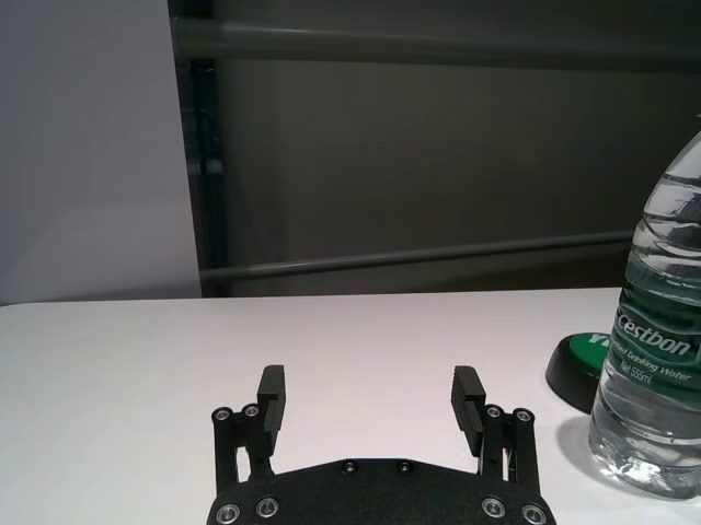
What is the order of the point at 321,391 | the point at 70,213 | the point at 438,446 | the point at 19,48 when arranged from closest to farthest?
1. the point at 438,446
2. the point at 321,391
3. the point at 19,48
4. the point at 70,213

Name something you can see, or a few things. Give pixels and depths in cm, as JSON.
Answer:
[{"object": "disc", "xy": [579, 373], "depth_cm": 30.7}, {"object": "bottle", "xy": [657, 350], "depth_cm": 22.2}]

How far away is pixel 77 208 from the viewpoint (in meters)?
0.469

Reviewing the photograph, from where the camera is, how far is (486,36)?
2.649 ft

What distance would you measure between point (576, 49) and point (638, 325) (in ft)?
2.386

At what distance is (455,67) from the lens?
2.786 ft

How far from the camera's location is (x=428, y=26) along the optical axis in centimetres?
77.9

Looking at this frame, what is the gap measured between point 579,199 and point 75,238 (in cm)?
101.6

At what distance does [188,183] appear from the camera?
488 mm

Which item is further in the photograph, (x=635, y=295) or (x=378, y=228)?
(x=378, y=228)

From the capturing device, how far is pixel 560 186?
38.83 inches

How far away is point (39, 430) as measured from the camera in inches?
11.76

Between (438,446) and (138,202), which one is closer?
(438,446)

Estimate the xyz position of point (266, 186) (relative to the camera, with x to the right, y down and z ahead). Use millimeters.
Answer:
(-158, -149, 848)

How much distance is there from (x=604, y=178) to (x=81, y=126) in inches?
41.27

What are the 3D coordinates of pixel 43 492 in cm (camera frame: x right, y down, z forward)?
(-17.9, 13.6, 25.1)

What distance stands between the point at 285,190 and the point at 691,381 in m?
0.736

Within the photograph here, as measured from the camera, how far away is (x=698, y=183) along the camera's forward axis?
200 mm
